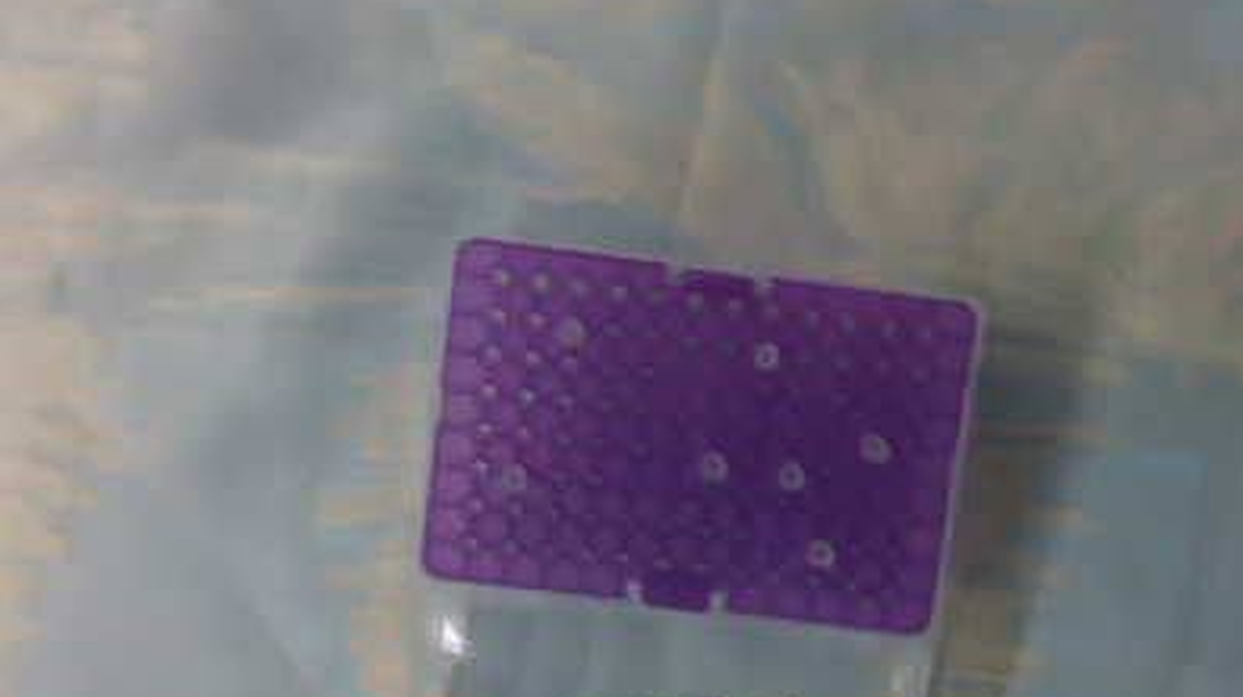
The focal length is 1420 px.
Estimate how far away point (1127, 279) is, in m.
0.366
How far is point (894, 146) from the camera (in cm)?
36.2
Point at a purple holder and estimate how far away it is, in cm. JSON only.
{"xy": [698, 417], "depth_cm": 32.5}
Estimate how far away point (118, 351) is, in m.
0.366
